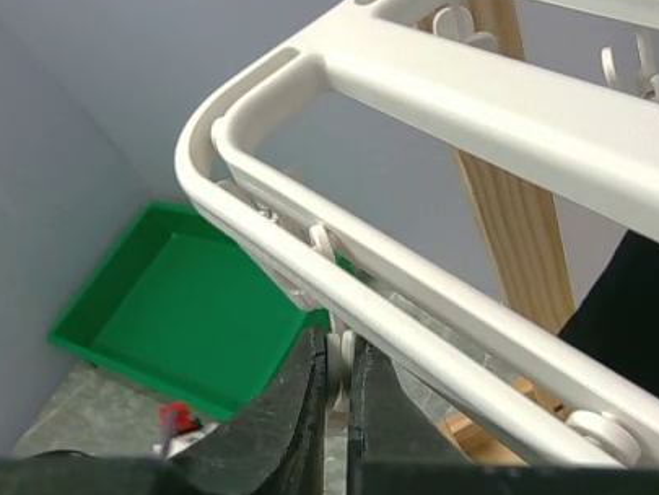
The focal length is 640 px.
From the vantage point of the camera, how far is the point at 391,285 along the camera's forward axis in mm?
136

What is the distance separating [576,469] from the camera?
0.033 meters

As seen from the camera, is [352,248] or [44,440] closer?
[352,248]

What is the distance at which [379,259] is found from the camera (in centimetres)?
13.5

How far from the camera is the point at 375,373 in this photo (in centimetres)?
11.2

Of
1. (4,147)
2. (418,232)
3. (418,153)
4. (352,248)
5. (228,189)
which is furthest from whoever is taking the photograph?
(4,147)

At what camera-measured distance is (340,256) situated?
6.18 inches

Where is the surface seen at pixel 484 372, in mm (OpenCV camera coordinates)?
(28, 22, 113)

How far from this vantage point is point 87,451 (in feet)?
2.597

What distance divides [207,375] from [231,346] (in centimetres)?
4.6

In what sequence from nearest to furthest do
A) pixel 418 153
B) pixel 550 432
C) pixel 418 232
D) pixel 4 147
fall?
pixel 550 432 < pixel 418 153 < pixel 418 232 < pixel 4 147

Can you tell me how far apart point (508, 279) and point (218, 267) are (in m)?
0.552

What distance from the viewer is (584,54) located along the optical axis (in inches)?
17.00

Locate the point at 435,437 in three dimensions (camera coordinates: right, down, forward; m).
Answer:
(0.014, 0.025, 0.084)

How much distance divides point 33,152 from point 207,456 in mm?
856

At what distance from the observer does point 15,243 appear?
0.837 meters

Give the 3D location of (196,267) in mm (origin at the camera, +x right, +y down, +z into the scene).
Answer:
(-188, 29, 918)

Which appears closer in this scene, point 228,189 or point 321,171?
point 228,189

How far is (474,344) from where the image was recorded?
4.80 inches

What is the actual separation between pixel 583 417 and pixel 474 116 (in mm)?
74

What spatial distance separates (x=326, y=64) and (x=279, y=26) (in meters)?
0.392

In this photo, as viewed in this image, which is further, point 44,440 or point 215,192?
point 44,440

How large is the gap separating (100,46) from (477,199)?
20.79 inches
